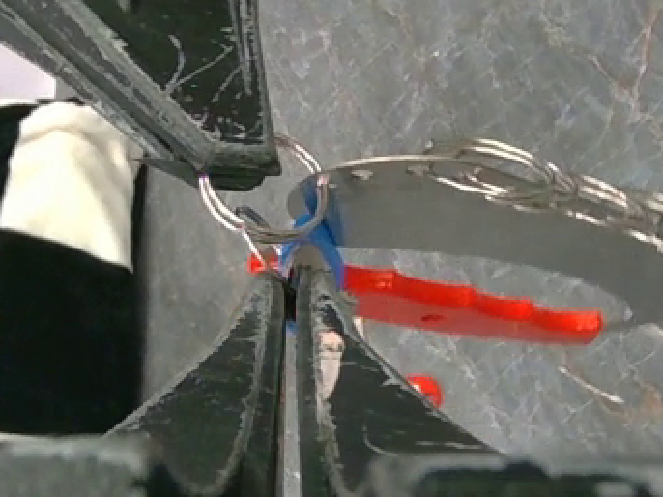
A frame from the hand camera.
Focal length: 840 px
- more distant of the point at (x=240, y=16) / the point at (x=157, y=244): The point at (x=157, y=244)
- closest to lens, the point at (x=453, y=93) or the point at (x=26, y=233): The point at (x=453, y=93)
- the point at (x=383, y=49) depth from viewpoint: 20.8 in
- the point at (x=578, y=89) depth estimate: 16.2 in
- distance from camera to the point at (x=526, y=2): 17.7 in
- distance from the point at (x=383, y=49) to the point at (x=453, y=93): 3.0 in
